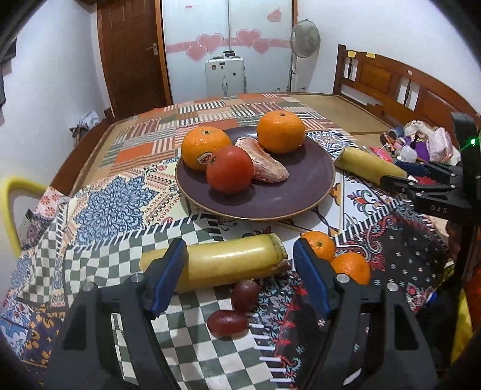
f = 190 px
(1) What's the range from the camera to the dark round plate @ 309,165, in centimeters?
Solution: 22.8
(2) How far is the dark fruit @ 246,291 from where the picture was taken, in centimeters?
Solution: 11.2
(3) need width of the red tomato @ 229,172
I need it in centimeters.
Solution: 4.6
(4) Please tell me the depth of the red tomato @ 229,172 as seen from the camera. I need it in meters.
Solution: 0.170
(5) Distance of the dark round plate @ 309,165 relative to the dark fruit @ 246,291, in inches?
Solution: 7.0
